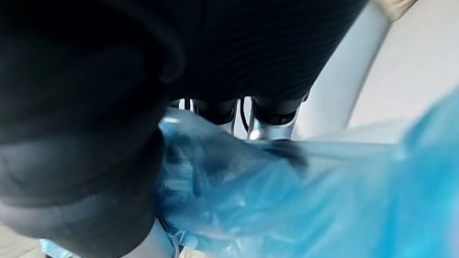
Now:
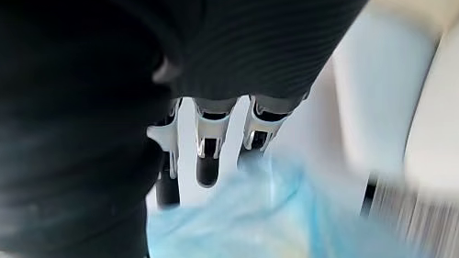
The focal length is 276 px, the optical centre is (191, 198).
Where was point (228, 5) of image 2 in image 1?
on the gripper
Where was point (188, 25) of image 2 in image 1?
on the gripper
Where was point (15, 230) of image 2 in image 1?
on the gripper
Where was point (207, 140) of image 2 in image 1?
on the gripper
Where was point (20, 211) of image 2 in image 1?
on the gripper
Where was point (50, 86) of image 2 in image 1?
on the gripper
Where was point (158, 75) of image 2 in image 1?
on the gripper
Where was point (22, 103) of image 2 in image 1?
on the gripper
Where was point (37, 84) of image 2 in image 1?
on the gripper
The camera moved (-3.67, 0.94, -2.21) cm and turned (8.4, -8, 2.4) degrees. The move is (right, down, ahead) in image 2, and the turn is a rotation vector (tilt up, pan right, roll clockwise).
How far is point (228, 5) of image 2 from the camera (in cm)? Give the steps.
Match in image 1: it moves with the camera, so can't triangulate
Depth ≈ 4.1 cm
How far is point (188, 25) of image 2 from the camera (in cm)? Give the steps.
Match in image 1: it moves with the camera, so can't triangulate
Depth ≈ 4.4 cm
